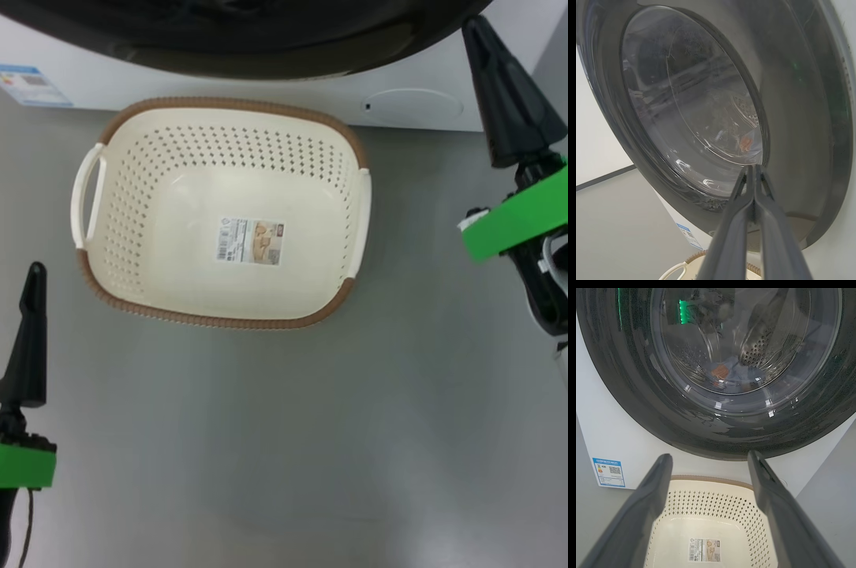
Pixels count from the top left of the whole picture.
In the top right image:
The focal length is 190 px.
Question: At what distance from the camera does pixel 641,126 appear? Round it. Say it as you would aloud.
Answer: Forty-one centimetres.

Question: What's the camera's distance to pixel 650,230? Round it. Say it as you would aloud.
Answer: Eighty-three centimetres.

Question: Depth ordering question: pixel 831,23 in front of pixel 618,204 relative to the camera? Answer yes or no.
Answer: Yes.

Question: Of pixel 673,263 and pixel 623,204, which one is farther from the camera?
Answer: Pixel 623,204.

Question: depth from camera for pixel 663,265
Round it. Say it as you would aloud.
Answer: Sixty-four centimetres.

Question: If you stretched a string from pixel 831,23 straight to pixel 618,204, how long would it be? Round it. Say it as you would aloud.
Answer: One hundred twenty-seven centimetres.

